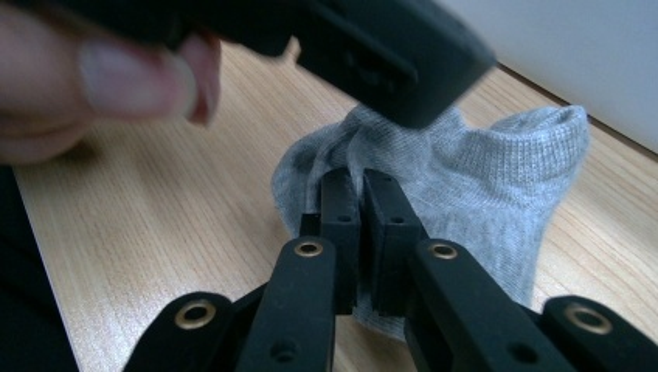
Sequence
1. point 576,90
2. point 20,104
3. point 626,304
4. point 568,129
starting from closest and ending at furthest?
1. point 20,104
2. point 568,129
3. point 626,304
4. point 576,90

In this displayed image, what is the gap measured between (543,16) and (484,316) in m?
0.144

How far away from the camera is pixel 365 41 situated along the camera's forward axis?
6.4 centimetres

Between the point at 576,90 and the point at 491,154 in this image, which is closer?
the point at 491,154

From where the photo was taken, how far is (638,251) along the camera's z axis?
118 millimetres

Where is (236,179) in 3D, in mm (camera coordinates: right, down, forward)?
(-36, -3, 132)

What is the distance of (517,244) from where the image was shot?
88 millimetres

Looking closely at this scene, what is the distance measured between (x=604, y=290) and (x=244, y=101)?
0.156 meters

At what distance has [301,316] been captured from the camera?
0.052 meters

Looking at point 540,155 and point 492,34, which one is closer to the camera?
point 540,155

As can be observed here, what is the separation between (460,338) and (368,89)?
0.050 metres

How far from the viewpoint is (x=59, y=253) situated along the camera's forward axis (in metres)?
0.114

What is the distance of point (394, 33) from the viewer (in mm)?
65

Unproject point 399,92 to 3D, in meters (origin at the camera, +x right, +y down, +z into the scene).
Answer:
(0.015, -0.020, 0.072)

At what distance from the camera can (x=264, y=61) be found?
0.558ft

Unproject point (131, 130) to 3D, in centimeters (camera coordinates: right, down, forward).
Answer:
(-8.5, -2.3, 14.4)

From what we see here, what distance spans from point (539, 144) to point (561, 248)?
5.3cm

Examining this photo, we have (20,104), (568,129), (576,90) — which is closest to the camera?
(20,104)

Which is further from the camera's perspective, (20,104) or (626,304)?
(626,304)

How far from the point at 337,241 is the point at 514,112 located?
12.3 cm

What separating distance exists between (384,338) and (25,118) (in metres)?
0.102

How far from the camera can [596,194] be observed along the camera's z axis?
5.15 inches

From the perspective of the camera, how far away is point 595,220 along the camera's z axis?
0.125 meters
